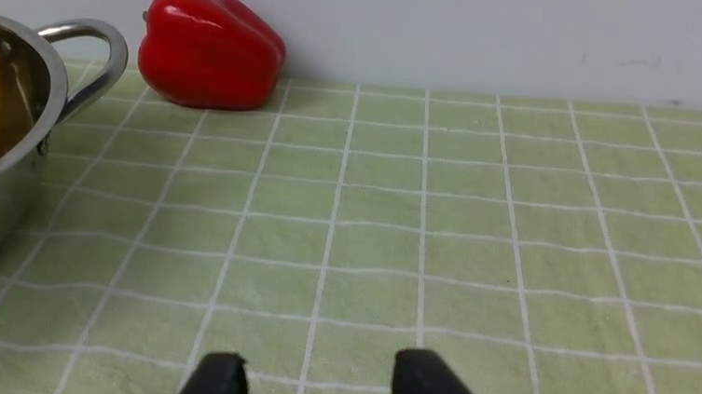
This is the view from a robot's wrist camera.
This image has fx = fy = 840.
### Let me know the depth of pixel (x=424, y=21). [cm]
about 55.1 cm

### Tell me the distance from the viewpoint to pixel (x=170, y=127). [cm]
about 52.3 cm

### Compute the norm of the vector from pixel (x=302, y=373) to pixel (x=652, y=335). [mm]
about 155 mm

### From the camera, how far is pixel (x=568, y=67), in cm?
about 56.1 cm

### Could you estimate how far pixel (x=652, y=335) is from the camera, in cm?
about 38.2 cm

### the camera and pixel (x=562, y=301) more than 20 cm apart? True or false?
true

